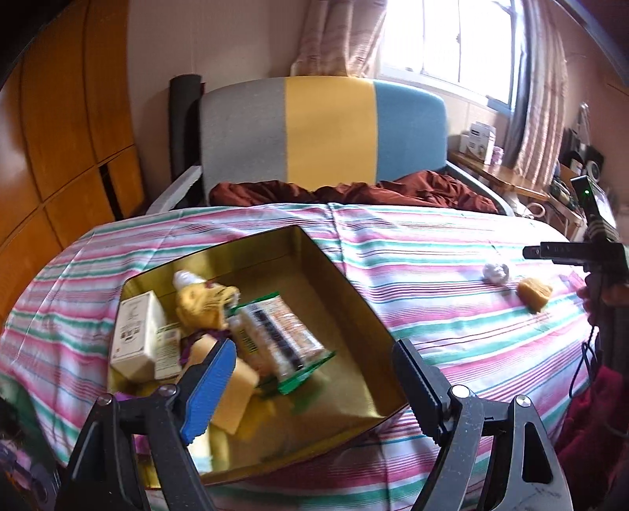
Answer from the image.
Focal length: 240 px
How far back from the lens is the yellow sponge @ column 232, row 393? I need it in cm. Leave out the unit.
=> 17
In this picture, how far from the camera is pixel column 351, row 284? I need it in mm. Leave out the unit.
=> 250
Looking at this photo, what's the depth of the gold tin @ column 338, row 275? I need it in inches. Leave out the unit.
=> 11
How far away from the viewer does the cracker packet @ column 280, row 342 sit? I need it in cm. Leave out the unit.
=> 21
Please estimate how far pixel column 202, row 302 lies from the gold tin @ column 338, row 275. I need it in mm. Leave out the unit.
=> 151
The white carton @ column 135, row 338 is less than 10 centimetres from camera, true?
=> nope
